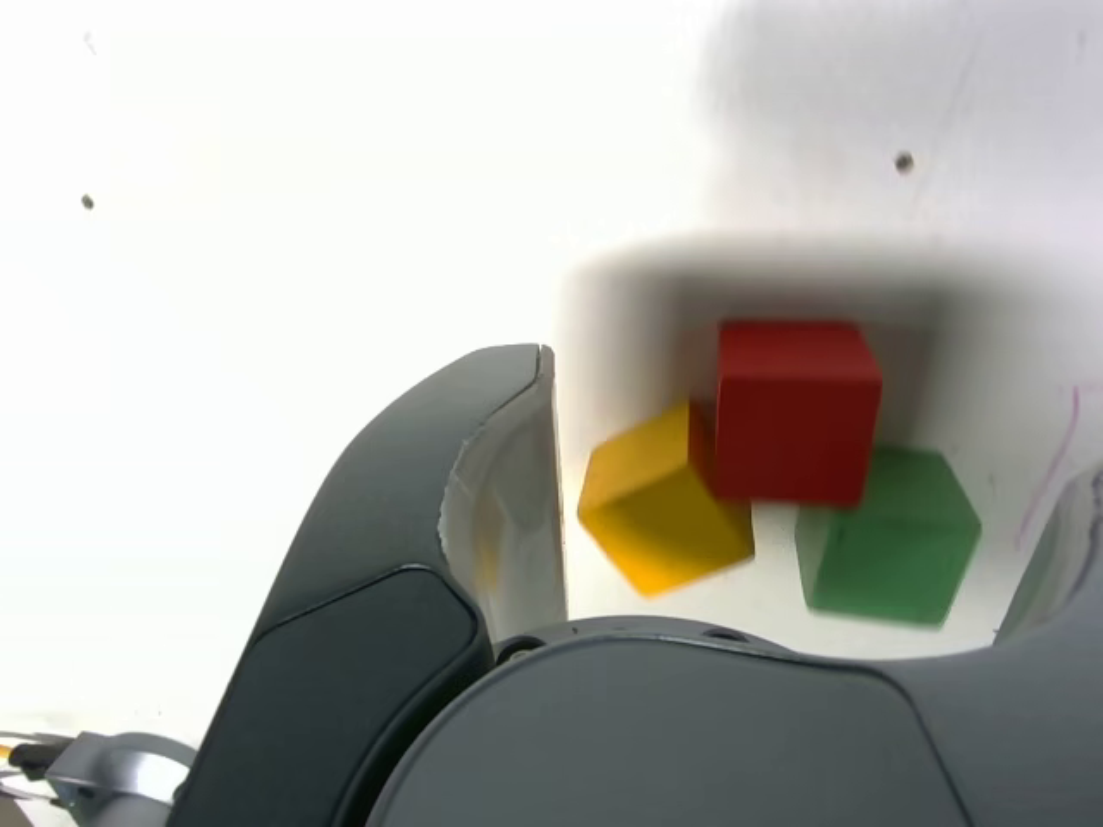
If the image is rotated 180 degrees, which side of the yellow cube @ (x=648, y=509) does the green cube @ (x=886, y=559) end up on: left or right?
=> Left
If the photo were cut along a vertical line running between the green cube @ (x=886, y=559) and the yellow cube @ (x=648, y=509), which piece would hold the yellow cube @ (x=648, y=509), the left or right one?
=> Left
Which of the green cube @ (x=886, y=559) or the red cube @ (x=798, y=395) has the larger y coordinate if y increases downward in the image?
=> The green cube
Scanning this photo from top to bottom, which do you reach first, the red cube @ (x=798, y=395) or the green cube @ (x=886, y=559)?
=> The red cube
